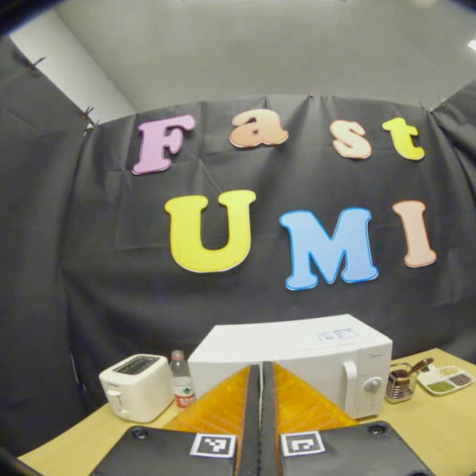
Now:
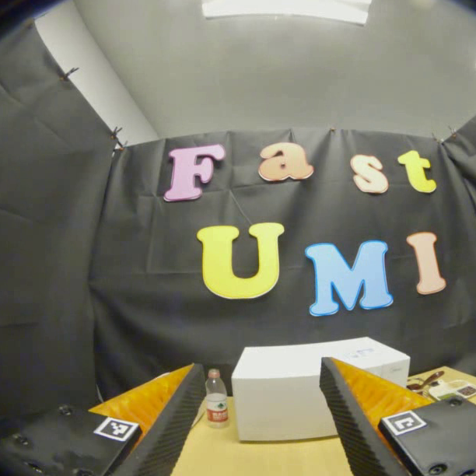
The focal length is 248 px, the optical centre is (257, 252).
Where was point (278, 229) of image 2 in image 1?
[250, 196]
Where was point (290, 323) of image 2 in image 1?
[265, 298]
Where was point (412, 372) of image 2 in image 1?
[397, 356]
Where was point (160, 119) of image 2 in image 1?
[138, 95]
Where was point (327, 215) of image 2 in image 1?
[304, 181]
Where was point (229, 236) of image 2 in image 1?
[198, 205]
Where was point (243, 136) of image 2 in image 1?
[215, 105]
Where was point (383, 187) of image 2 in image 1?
[365, 152]
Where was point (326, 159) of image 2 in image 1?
[303, 125]
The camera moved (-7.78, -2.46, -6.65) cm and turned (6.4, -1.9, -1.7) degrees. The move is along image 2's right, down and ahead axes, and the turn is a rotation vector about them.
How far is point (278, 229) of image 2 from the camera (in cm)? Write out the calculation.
Same point in image 1: (250, 196)
Lens distortion: too large to triangulate
Depth by eye: about 102.7 cm
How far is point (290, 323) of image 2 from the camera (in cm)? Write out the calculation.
Same point in image 1: (265, 298)
Lens distortion: too large to triangulate
Depth by eye: about 92.1 cm
